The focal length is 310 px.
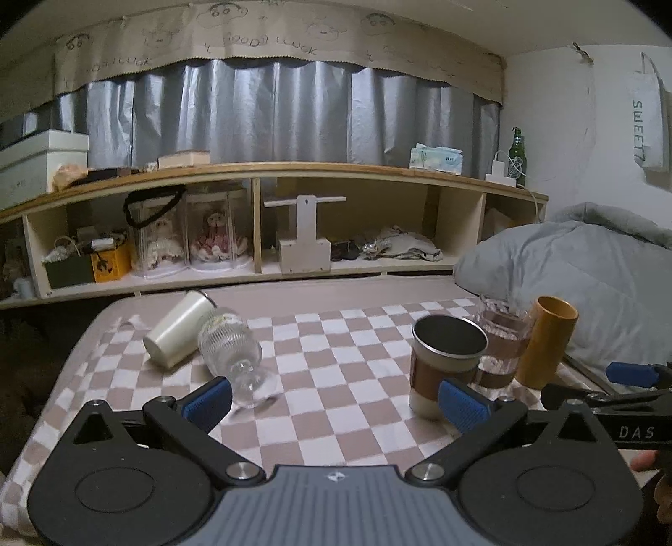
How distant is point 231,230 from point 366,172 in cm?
38.3

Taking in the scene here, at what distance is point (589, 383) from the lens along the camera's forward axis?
494 mm

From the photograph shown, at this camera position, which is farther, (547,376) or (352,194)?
(352,194)

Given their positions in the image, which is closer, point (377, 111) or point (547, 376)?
point (547, 376)

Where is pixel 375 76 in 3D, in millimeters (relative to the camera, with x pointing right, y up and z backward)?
(147, 836, -907)

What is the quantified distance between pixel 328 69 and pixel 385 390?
3.409 ft

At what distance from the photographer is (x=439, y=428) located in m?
0.32

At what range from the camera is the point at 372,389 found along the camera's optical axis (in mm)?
382

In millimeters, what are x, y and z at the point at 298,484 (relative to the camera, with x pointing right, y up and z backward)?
(-7, -36, -57)

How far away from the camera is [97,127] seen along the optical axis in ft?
2.27

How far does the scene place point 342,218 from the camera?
41.28 inches

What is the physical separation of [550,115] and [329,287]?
43.30 inches

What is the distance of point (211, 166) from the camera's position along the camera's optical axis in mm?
648

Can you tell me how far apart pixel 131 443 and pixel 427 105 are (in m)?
1.32

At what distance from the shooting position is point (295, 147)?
0.96 m

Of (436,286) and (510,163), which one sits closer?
(436,286)

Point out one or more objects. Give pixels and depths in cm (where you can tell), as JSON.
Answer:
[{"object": "grey duvet", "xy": [588, 294], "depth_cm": 51.5}, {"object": "checkered cloth", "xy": [328, 395], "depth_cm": 37.0}, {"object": "long wooden shelf", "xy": [336, 172], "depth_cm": 74.1}, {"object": "ribbed clear glass", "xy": [233, 353]}, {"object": "cream cup", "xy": [179, 330], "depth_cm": 38.0}, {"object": "brown sleeve", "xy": [427, 378], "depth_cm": 30.6}]

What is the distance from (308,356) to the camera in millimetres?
437
